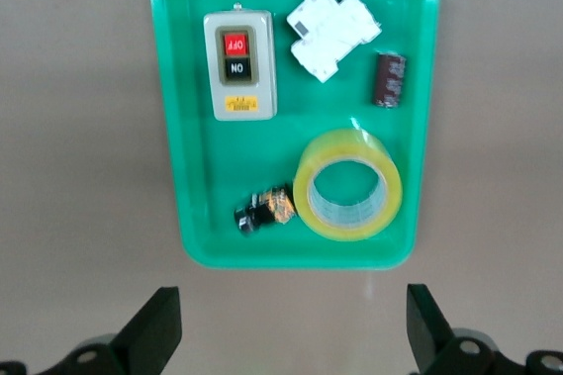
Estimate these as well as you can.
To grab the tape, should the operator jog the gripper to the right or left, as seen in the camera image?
right
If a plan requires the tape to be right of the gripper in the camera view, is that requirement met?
yes
